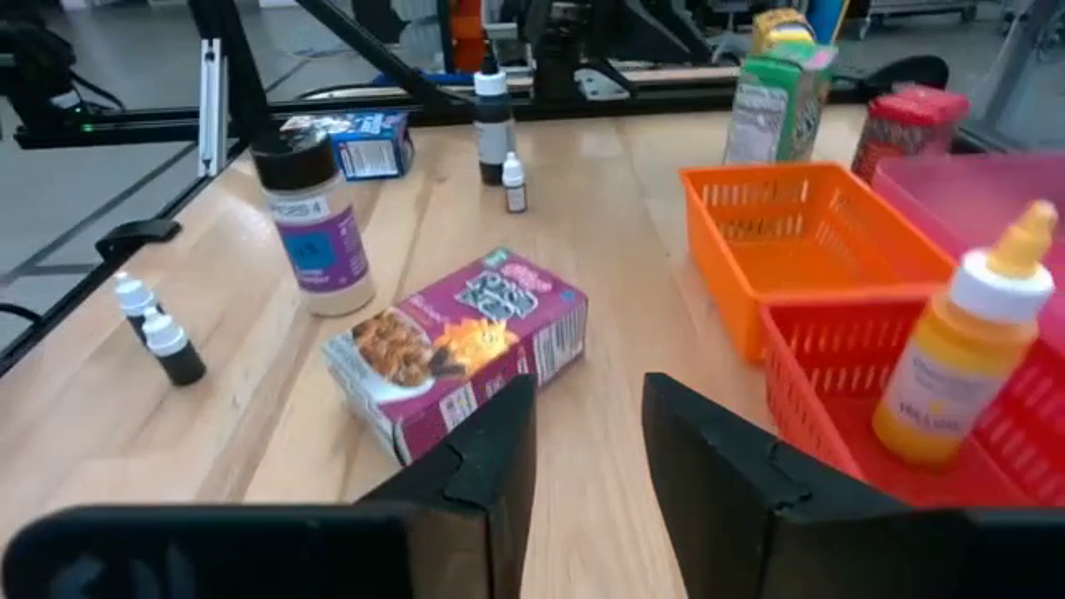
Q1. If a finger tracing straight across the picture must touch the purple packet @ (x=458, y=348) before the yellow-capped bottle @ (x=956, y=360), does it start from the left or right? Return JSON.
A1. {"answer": "left"}

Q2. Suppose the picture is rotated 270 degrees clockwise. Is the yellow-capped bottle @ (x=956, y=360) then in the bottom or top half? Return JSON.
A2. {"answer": "top"}

